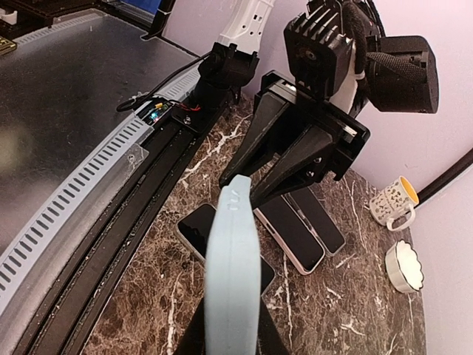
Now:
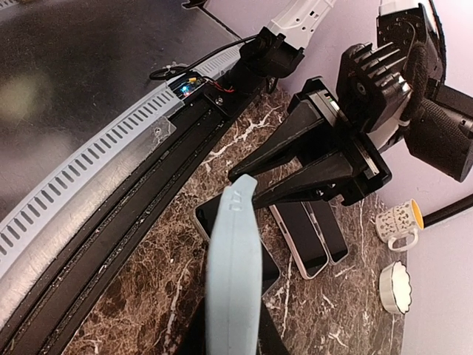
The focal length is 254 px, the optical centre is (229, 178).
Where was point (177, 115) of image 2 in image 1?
[149, 141]
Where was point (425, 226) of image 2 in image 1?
[421, 201]
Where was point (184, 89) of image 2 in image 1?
[153, 115]
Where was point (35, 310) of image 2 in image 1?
[38, 339]
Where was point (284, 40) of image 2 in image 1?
[237, 48]
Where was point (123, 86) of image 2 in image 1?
[93, 122]
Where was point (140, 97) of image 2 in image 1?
[111, 130]
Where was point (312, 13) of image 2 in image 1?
[255, 17]
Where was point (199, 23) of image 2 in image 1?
[160, 51]
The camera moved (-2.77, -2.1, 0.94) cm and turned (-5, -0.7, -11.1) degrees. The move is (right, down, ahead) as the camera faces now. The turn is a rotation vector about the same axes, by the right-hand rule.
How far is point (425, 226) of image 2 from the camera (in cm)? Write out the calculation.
Match in image 1: (421, 201)
Lens distortion: too large to triangulate
Depth ≈ 71.1 cm
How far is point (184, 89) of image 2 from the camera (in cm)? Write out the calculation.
Match in image 1: (153, 115)
Lens distortion: too large to triangulate
Depth ≈ 40.4 cm
